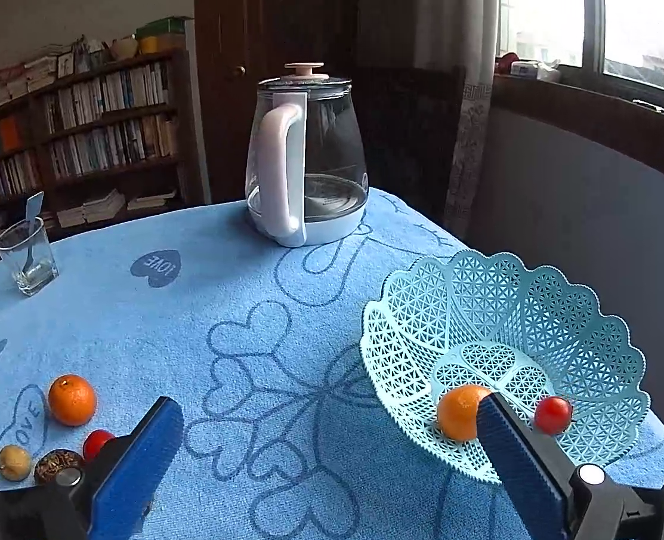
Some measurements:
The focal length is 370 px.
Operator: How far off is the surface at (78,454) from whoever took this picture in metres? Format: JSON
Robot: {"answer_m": 0.179}
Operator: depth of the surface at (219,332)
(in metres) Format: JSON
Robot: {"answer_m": 0.294}
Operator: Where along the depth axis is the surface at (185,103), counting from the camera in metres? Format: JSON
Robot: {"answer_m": 1.527}
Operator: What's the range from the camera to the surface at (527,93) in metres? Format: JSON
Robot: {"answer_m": 0.829}
